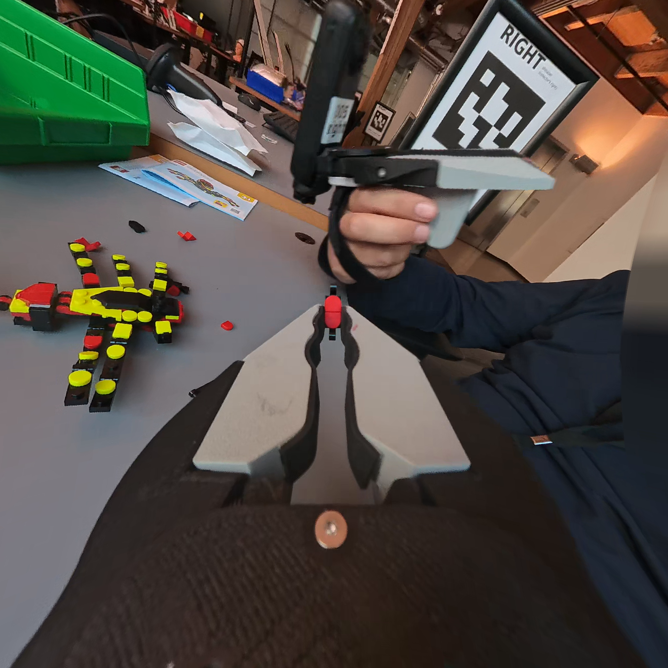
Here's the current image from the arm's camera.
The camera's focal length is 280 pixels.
<question>Say whether the grey table at (235, 275) sits closer to the lens than the booklet at (202, 188) does. Answer yes or no.</question>
<answer>yes</answer>
<question>I'd like the distance from the camera to the model at (104, 311).</question>
<answer>17 cm</answer>
<question>what is distance of the point at (43, 148) to the camera</question>
<answer>28 cm</answer>
<question>Give the 3D distance separating the point at (43, 148) and the point at (130, 312).</question>
<answer>25 cm</answer>
<question>Looking at this photo, what's the depth of the point at (7, 580)?</question>
<answer>10 cm</answer>
<question>Depth to the point at (600, 57), please.</question>
<answer>407 cm</answer>
<question>Estimate depth: the point at (620, 568).</question>
<answer>20 cm</answer>
